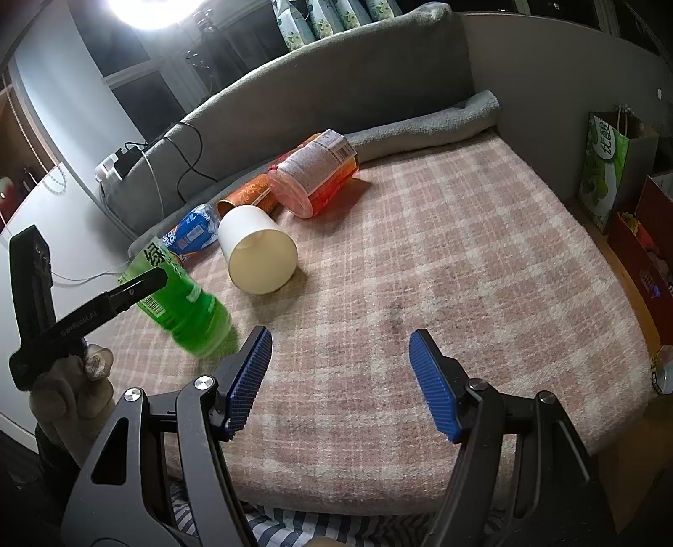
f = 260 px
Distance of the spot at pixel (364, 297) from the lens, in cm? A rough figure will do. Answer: 22 centimetres
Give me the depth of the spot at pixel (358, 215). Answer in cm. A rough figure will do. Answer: 30 centimetres
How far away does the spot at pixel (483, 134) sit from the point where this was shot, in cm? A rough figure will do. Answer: 30 centimetres
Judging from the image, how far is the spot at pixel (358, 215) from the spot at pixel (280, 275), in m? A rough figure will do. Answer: 0.11 metres
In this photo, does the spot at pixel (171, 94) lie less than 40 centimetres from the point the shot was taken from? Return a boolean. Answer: false
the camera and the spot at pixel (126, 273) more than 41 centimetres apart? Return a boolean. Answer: false
